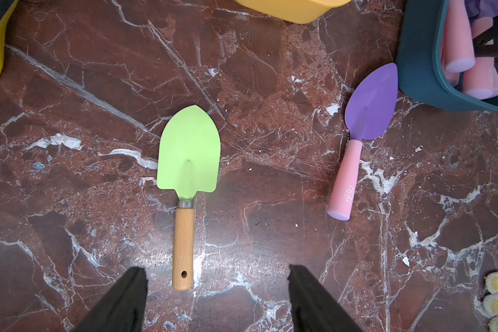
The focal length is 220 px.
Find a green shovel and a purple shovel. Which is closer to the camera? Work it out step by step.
Green shovel: pixel (190, 139), depth ~ 26.4 cm
Purple shovel: pixel (371, 103), depth ~ 30.9 cm
Compare the depths: 26.4 < 30.9
Closer: green shovel
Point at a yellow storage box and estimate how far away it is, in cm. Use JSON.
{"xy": [280, 0], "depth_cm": 23.9}
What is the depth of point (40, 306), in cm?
24.2
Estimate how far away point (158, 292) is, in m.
0.27
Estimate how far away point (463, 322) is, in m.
0.36
